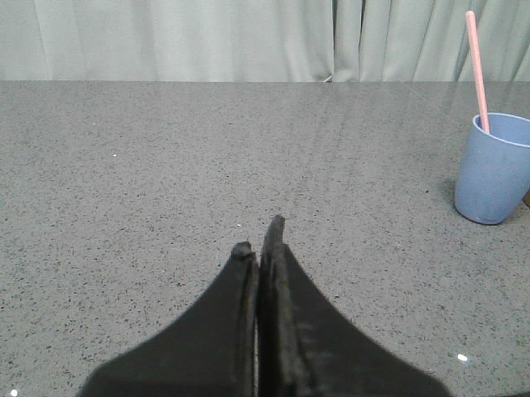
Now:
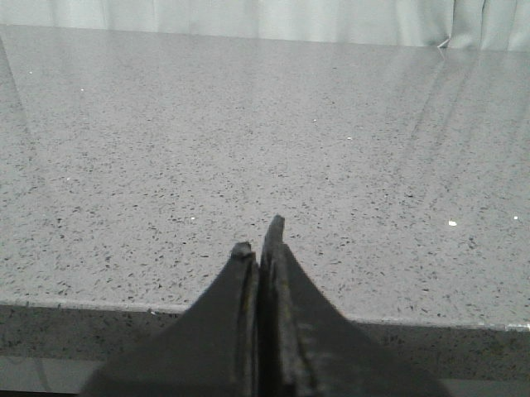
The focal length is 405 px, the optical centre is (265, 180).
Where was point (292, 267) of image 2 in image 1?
on the gripper
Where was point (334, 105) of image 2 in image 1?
[229, 179]
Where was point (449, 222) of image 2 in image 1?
hidden
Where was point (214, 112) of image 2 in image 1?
[117, 205]
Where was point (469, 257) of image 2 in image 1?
hidden
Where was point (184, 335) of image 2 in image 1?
on the gripper
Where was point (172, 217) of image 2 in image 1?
[84, 357]
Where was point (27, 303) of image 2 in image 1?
out of view
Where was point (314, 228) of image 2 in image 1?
hidden
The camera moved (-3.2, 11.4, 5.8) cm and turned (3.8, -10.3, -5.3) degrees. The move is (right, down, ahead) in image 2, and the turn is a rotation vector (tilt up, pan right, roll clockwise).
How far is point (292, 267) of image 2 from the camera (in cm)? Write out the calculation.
In image 1: it moves with the camera, so can't triangulate
Depth ≈ 10.2 cm
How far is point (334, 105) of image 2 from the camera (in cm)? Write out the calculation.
In image 1: (229, 179)
Lens distortion: small
Without the rotation = (229, 179) rotated by (-3.8, 10.3, 5.3) degrees = (301, 206)
Shift in y = 206 - 105 = 101 px
Pixels from centre = 206 - 180 = 26 px
Depth = (focal length × move down - pixels from centre × move ahead) / shift = (405 × 11.4 - 26 × 5.8) / 101 = (4617 - 150.8) / 101 = 4466.2 / 101 = 44.2 cm
